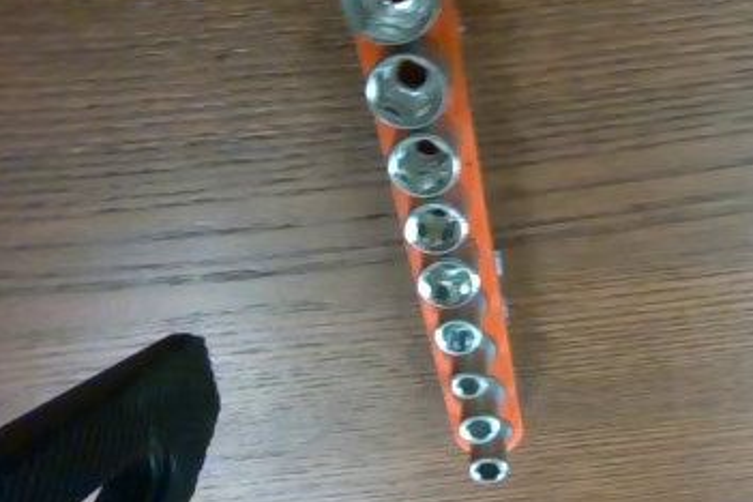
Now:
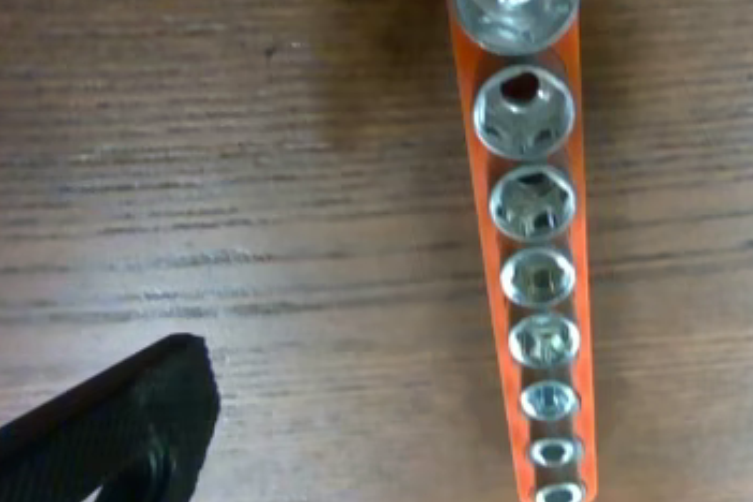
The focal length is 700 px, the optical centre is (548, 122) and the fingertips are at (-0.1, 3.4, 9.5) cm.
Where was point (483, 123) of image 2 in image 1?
[378, 99]
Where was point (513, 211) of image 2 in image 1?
[411, 173]
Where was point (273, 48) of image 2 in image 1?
[224, 54]
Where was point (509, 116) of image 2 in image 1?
[402, 97]
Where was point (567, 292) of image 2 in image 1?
[462, 239]
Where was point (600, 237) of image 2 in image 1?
[502, 205]
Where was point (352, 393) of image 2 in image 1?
[310, 350]
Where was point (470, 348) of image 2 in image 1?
[405, 305]
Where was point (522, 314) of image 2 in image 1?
[428, 260]
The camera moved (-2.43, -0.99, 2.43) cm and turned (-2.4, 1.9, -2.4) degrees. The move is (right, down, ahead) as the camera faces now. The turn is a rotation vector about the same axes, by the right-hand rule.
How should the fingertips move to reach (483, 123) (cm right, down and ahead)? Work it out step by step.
Match in image 1: (378, 99)
Lens distortion: small
With the camera's turn undone = (378, 99) rotated by (2.4, -1.9, 2.4) degrees = (355, 62)
Disparity in x = 355 − 483 = -128 px
Pixels from centre = 355 − 548 = -193 px
Depth = (focal length × move right − pixels from centre × move ahead) ÷ disparity = (700 × (-2.43) − (-193) × 2.43) ÷ (-128) = (-1701 − (-468.99)) ÷ (-128) = -1232.01 ÷ (-128) = 9.6 cm
Right of the camera = (x − centre x) × depth ÷ focal length = (483 − 548) × 9.6 ÷ 700 = -0.9 cm
Down from the camera = (y − centre y) × depth ÷ focal length = (123 − 122) × 9.6 ÷ 700 = 0.0 cm
From the fingertips = (right, down, depth) − fingertips = (-0.9, 0.0, 9.6) − (-0.1, 3.4, 9.5) = (-0.8, -3.4, 0.1) cm
Between the fingers? no
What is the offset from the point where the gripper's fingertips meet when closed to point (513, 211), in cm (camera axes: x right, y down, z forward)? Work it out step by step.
Match in image 1: (411, 173)
Lens distortion: small
With the camera's turn undone = (411, 173) rotated by (2.4, -1.9, 2.4) degrees = (386, 138)
Disparity in x = 386 − 513 = -127 px
Pixels from centre = 386 − 548 = -162 px
Depth = (focal length × move right − pixels from centre × move ahead) ÷ disparity = (700 × (-2.43) − (-162) × 2.43) ÷ (-127) = (-1701 − (-393.66)) ÷ (-127) = -1307.34 ÷ (-127) = 10.3 cm
Right of the camera = (x − centre x) × depth ÷ focal length = (513 − 548) × 10.3 ÷ 700 = -0.5 cm
Down from the camera = (y − centre y) × depth ÷ focal length = (211 − 122) × 10.3 ÷ 700 = 1.3 cm
From the fingertips = (right, down, depth) − fingertips = (-0.5, 1.3, 10.3) − (-0.1, 3.4, 9.5) = (-0.4, -2.1, 0.8) cm
Between the fingers? no
